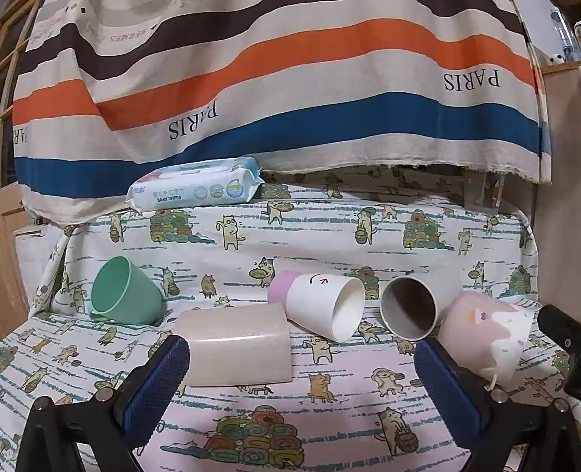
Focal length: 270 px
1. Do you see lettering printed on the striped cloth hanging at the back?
Yes, there is lettering on it.
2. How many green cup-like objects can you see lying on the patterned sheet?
There is one green cup-like object.
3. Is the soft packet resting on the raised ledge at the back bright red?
No, it's white and light blue.
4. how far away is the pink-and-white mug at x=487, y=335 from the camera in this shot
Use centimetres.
~18.0 cm
